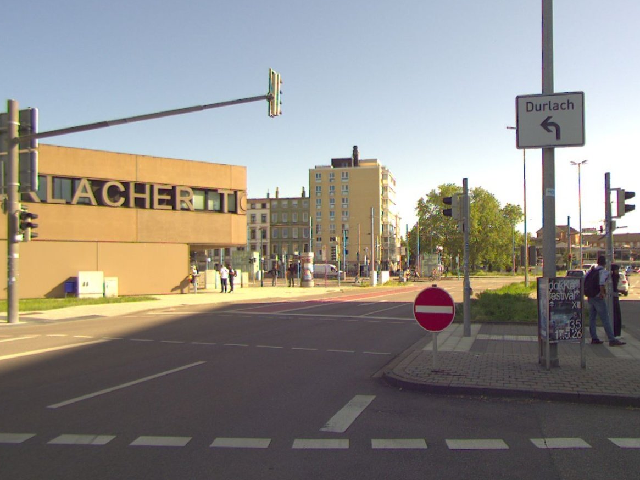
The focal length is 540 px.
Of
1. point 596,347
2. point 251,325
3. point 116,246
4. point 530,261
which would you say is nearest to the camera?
point 596,347

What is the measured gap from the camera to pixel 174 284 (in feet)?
104

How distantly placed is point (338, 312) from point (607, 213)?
8.53 m

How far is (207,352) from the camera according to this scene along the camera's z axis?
919cm

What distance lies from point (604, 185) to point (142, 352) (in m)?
9.77

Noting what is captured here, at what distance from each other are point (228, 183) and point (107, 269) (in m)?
8.41

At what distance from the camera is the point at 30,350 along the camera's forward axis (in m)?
9.37

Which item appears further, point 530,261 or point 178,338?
point 530,261

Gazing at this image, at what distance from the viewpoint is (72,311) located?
60.0 ft

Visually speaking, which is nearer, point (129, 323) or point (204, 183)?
point (129, 323)

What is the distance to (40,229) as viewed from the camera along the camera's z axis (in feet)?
93.7

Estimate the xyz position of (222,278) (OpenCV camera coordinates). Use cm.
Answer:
(-606, 235, 3477)

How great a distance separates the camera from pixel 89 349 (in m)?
9.51

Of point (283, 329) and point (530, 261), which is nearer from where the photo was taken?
point (283, 329)

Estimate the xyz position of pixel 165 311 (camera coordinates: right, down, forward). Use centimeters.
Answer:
(-487, 221, 1762)

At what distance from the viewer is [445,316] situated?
23.6 ft

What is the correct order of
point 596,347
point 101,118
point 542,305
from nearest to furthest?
point 542,305, point 596,347, point 101,118

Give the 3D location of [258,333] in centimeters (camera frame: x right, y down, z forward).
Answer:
(-128, 192, 1161)

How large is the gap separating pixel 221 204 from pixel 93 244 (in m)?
7.43

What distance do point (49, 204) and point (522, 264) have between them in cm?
3167

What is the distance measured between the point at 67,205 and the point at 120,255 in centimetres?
350

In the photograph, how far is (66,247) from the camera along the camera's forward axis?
2908cm

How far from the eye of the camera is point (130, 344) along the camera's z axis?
402 inches
